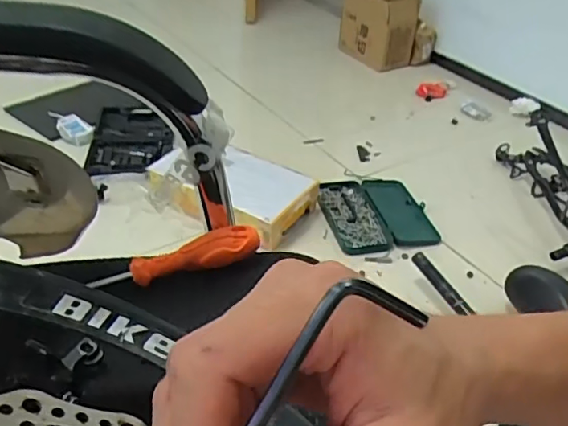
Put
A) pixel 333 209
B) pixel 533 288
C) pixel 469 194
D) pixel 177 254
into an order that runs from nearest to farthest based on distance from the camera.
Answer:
pixel 177 254 < pixel 533 288 < pixel 333 209 < pixel 469 194

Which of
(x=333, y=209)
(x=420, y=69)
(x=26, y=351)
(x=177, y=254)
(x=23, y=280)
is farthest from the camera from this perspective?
(x=420, y=69)

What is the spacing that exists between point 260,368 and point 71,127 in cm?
145.7

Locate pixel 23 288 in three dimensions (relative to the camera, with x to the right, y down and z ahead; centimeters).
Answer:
(-14.7, 4.2, 30.9)

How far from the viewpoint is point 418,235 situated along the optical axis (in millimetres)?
1252

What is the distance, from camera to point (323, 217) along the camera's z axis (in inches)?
50.33

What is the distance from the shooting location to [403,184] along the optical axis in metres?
1.429

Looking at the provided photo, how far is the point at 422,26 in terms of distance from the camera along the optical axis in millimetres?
2064

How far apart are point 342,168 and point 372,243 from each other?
321 mm

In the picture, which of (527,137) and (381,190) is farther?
(527,137)

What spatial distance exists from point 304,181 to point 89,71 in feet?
3.008

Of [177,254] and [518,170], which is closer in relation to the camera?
[177,254]

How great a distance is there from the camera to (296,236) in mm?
1203

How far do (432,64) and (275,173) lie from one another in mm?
984

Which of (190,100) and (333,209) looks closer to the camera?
(190,100)

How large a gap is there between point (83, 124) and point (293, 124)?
22.88 inches

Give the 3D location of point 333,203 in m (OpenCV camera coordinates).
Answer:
(0.120, -0.022, 1.295)

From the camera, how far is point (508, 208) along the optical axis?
4.595 ft

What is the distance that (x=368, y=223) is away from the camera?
1263 mm

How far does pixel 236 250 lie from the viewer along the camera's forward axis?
447 mm

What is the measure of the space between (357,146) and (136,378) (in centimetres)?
121.4

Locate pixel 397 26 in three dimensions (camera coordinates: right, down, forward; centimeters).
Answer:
(40.9, -67.0, 193.8)

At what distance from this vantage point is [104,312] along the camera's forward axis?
331mm
